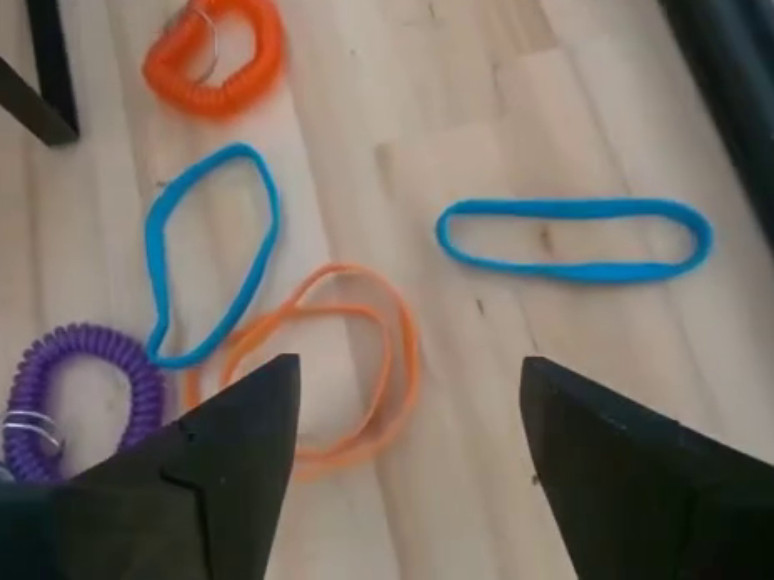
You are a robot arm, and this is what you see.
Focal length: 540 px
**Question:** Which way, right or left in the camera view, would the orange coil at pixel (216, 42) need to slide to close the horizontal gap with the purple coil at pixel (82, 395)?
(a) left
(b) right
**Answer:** (a)

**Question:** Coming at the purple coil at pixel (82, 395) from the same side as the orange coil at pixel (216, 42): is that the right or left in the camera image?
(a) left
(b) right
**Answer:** (b)

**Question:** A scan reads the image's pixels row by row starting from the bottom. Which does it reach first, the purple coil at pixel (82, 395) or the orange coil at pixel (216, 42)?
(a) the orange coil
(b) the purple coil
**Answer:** (b)

